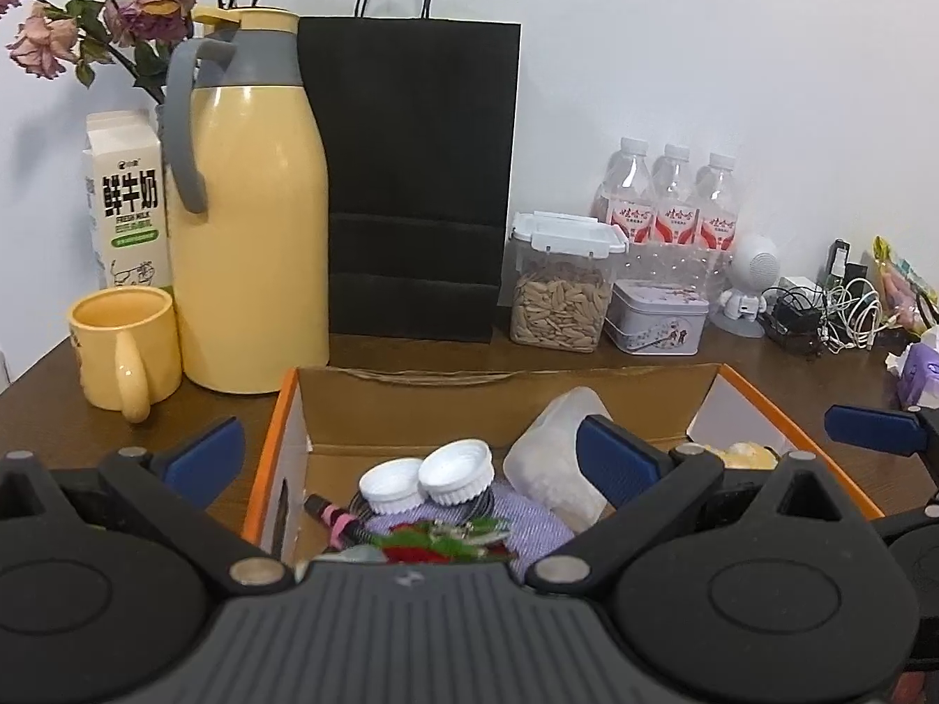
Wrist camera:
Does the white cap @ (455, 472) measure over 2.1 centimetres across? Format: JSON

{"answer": true}

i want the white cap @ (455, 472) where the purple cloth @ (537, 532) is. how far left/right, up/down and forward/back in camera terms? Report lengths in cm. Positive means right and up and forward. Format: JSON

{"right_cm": 4.2, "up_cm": -2.9, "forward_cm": -2.0}

